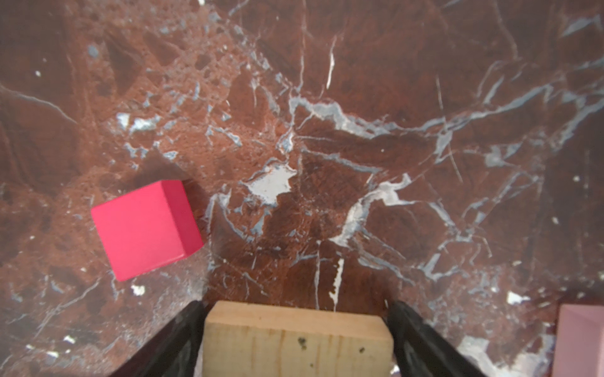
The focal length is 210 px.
If this image were rotated a full 360 degrees, on which side of the red cube near <147, 228> would the tan bar be, left or right?
Answer: Right
If the red cube near <147, 228> were turned to face the tan bar, would it be facing to the left or right in the photo?
Answer: Right
If a loop walks image rows from top to bottom, which of the tan bar or the red cube near <147, 228> does it hit last?
Answer: The tan bar
